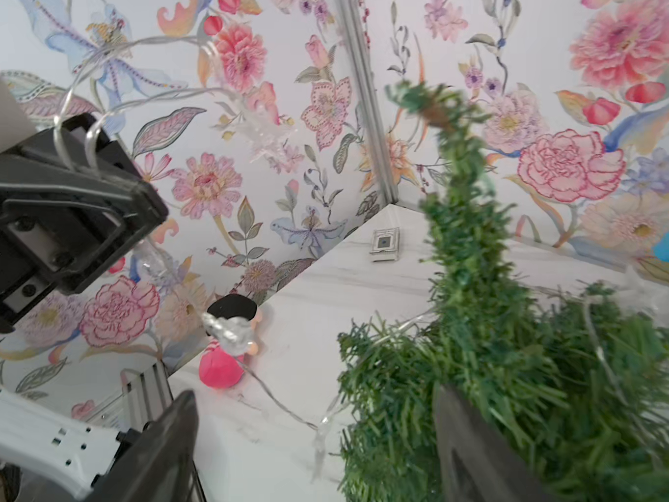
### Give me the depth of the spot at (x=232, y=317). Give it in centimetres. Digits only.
69.2

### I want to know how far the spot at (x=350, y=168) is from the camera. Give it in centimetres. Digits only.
91.2

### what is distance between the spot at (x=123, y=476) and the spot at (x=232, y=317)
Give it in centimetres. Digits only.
65.7

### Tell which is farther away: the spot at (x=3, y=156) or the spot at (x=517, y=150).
spot at (x=517, y=150)

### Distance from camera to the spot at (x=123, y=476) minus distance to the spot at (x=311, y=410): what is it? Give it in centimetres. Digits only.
-49.7

